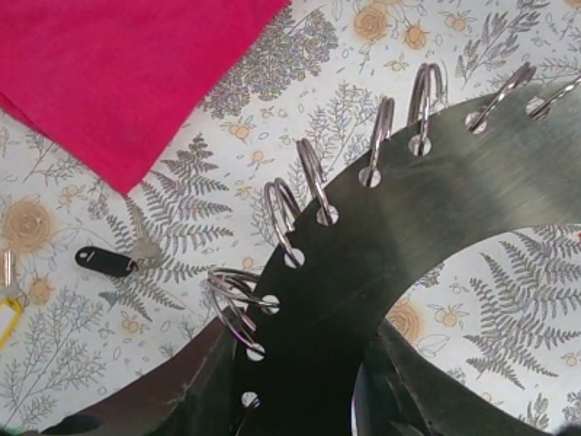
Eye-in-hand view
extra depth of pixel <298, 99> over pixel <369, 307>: 0.363 m
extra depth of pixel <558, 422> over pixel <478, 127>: 0.316 m
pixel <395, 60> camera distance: 0.475 m
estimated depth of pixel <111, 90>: 0.468 m
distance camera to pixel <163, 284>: 0.460 m
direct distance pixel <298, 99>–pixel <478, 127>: 0.380 m
